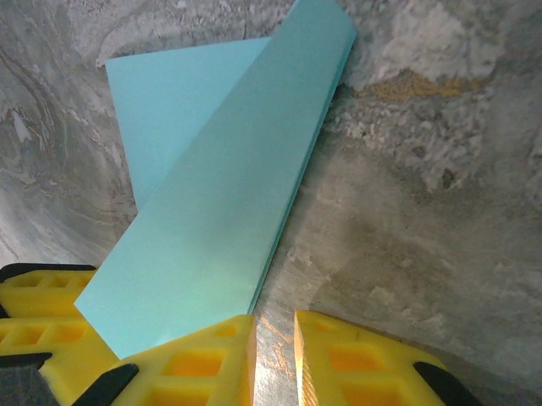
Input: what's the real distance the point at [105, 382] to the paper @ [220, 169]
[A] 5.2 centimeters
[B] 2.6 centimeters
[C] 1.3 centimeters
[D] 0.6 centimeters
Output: A
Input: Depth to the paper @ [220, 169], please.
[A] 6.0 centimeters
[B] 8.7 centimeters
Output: B
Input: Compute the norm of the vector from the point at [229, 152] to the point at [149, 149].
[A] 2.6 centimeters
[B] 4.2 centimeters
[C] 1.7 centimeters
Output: B
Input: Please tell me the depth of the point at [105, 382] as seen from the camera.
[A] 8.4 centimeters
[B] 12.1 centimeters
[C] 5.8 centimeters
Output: C
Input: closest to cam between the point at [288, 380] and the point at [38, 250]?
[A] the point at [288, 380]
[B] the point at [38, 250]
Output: A
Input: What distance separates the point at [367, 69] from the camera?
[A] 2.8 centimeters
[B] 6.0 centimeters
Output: B
